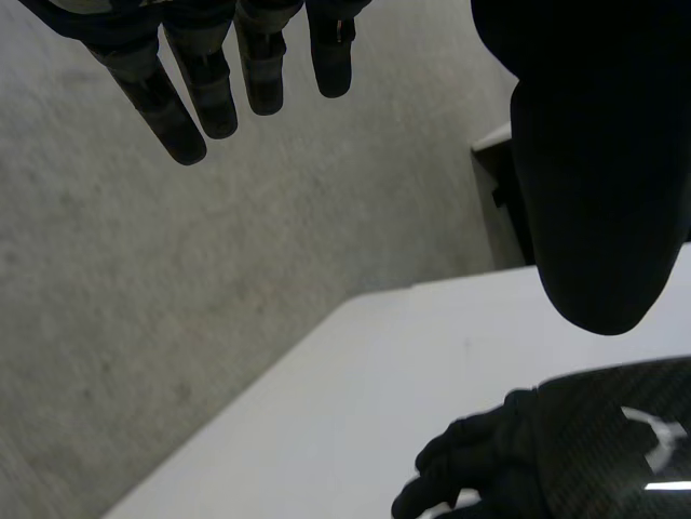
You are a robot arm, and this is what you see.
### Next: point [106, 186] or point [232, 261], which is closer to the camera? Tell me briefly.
Point [106, 186] is closest.

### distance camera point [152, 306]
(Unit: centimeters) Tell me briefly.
About 65.4 cm.

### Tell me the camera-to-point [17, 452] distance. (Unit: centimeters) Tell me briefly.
Its depth is about 50.8 cm.

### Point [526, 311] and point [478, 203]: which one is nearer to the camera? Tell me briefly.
Closer: point [526, 311]

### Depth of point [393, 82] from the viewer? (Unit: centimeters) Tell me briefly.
Looks like 128.9 cm.

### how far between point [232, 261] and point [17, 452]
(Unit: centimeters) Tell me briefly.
I'd say 40.0 cm.

